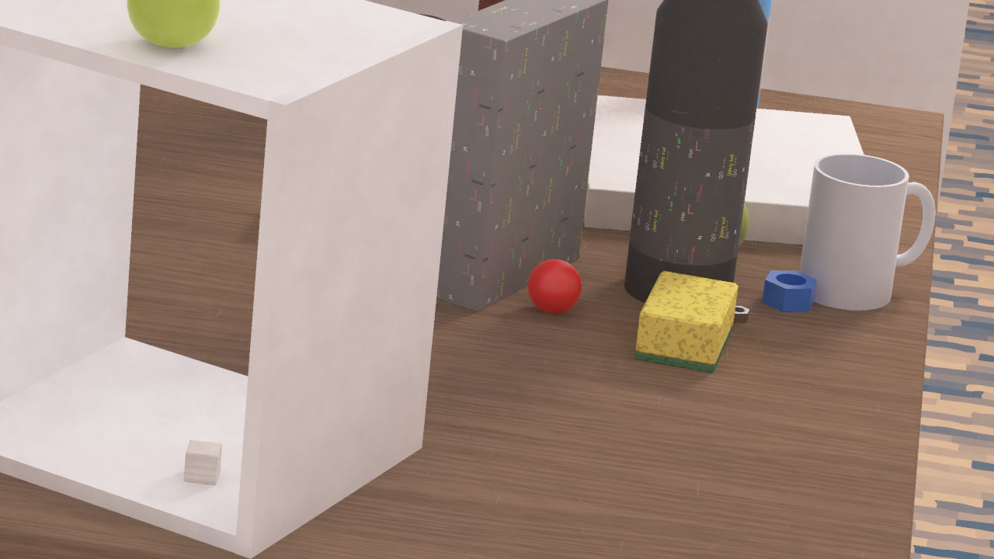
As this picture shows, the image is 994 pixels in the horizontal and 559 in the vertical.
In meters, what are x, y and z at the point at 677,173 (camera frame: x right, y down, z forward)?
(0.142, -0.083, 2.722)

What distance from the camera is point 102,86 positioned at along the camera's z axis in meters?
2.457

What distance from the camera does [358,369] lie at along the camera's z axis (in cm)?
235.1

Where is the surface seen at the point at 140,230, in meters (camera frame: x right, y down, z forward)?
(-0.289, -0.039, 2.812)

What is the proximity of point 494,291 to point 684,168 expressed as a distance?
17.9 cm

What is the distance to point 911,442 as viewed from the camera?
2564mm

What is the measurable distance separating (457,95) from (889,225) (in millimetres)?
376

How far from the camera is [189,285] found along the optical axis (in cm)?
271.4

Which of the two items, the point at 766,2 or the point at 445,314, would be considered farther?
the point at 766,2

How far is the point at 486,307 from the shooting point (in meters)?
2.729

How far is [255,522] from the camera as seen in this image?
227.7 centimetres

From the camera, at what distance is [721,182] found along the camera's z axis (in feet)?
8.948

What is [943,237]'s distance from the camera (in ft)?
17.735

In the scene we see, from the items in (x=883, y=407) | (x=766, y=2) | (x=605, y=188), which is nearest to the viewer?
(x=883, y=407)

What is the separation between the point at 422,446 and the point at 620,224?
49.9 centimetres

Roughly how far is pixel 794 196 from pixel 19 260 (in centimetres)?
78.1

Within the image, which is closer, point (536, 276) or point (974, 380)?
point (536, 276)
